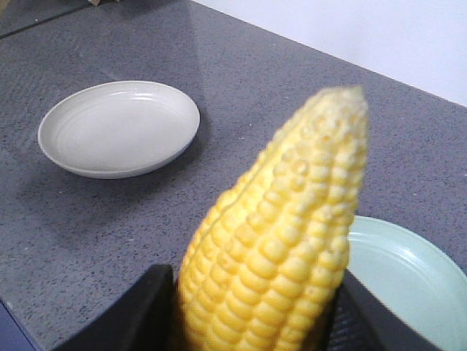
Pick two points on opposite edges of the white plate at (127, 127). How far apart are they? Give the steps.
Actual size ~ 20.3 cm
Edge pixels: (39, 144), (199, 115)
Apparent size = sqrt((199 - 39)**2 + (144 - 115)**2) = 163 px
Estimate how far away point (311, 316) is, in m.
0.097
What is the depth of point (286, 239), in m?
0.092
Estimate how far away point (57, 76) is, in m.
0.713
